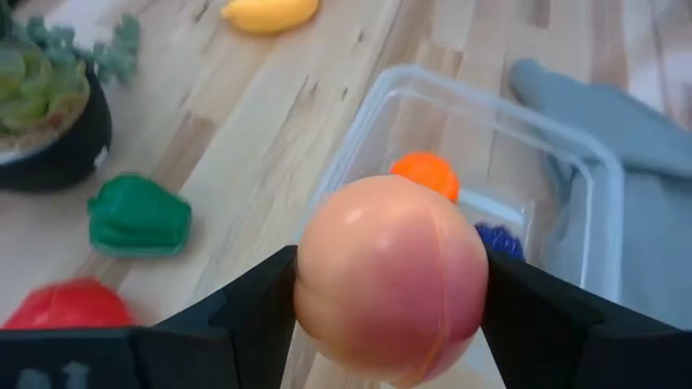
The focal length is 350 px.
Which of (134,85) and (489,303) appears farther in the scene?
(134,85)

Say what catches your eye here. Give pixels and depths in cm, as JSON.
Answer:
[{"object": "peach-pink toy fruit", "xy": [391, 275], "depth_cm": 7.6}]

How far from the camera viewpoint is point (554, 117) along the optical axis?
29.3cm

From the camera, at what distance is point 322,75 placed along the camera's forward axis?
12.63 inches

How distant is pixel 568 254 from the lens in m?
0.23

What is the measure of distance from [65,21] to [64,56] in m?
0.15

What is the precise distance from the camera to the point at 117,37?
0.30 m

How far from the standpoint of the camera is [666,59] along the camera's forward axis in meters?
0.40

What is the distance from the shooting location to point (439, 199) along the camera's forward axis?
0.288 ft

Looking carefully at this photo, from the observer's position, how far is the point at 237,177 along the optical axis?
0.26m

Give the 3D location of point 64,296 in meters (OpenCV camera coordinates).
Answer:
(-0.143, 0.049, 0.174)

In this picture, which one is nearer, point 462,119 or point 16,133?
point 16,133

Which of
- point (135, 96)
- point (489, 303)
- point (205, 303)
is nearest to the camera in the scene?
point (205, 303)

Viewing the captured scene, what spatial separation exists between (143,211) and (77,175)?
0.215ft

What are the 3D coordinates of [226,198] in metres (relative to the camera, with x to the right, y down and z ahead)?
(-0.090, 0.000, 0.255)

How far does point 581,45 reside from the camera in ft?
1.27

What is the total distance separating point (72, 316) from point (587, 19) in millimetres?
554

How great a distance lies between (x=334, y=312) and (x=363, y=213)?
23mm
